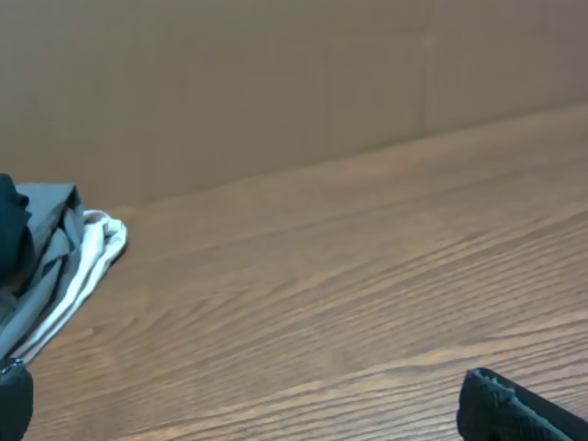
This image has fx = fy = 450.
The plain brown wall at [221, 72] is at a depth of 55.4 cm.
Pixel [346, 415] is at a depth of 28.5 cm.
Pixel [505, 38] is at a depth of 65.7 cm.
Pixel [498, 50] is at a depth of 66.2 cm.
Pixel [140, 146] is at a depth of 56.5 cm.
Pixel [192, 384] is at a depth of 31.7 cm.
